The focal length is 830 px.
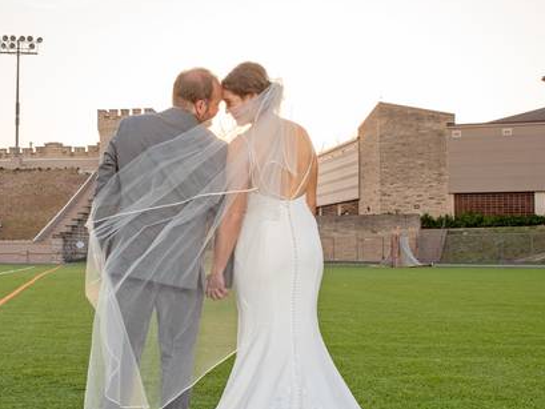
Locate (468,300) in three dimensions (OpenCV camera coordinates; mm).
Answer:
(3803, 1885, 16740)

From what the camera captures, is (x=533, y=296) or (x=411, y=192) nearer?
(x=533, y=296)

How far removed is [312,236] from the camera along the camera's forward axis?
14.1 ft

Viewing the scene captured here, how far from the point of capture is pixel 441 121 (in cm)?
6026

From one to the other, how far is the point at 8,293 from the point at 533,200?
48.5 m

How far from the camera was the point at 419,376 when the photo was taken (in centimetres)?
730

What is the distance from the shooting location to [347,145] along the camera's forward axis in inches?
2756

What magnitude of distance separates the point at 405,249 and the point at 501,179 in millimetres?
18731

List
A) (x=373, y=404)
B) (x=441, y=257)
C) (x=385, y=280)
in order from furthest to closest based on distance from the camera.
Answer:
(x=441, y=257) > (x=385, y=280) > (x=373, y=404)

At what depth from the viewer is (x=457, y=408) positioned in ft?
19.4

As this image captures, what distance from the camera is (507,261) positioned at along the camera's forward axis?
153ft

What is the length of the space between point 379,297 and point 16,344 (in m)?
9.92

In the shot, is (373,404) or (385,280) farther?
(385,280)

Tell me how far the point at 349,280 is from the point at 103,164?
21.2 meters

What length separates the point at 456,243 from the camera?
5039 centimetres

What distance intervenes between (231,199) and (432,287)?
18222mm

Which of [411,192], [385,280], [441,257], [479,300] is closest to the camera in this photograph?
[479,300]

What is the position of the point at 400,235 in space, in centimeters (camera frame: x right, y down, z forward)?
(705, 172, 4725)

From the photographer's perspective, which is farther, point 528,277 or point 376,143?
point 376,143

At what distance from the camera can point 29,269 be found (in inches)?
1299

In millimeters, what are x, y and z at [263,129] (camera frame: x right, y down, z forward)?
(-53, -383, 4270)

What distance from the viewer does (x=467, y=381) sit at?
7.02m

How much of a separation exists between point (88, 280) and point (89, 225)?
12.6 inches
